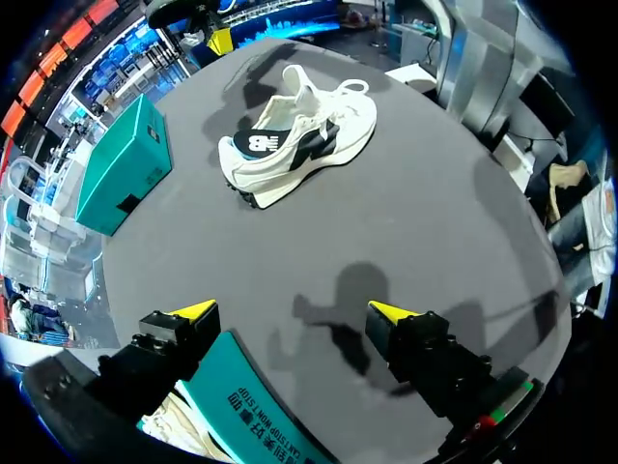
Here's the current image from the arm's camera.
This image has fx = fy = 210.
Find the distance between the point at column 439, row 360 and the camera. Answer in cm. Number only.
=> 4.7
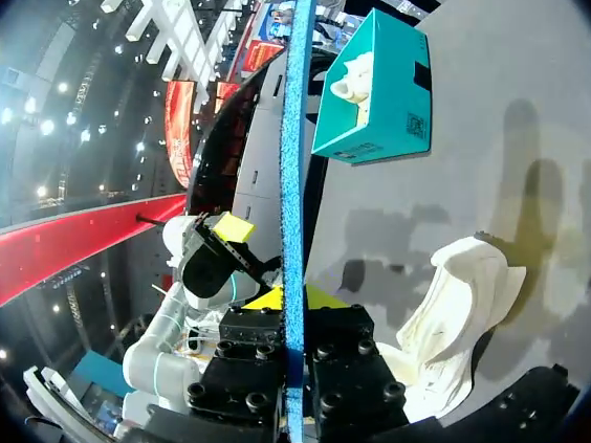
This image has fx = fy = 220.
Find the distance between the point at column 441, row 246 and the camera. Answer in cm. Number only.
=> 29.5
